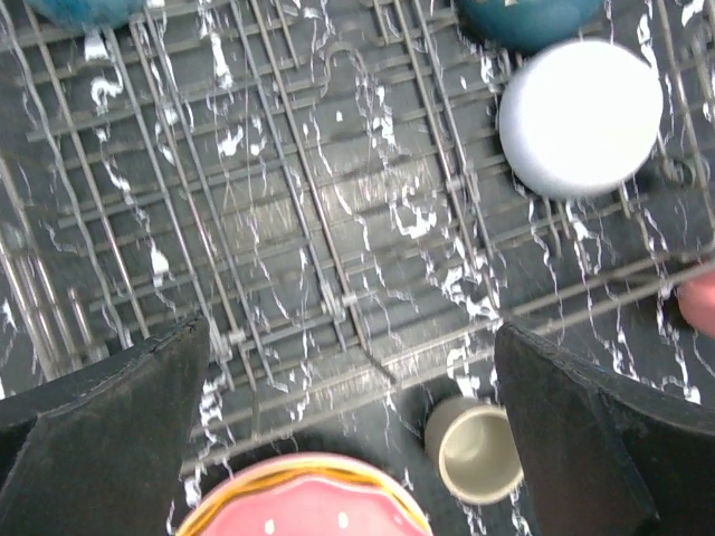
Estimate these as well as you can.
[request] Gripper shoves the blue mug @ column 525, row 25 sideways, camera view: which way does it go, left or right?
[reply] right
[request] After a top-bottom mirror of this image, would the blue mug sit in the right or left half?
[reply] right
[request] To push the white bowl @ column 581, row 99 out of the shot without it ever being centred, should the camera turn left or right?
[reply] left
[request] Which border of the frame, left or right, lies furthest from the white bowl @ column 581, row 99?
[reply] left
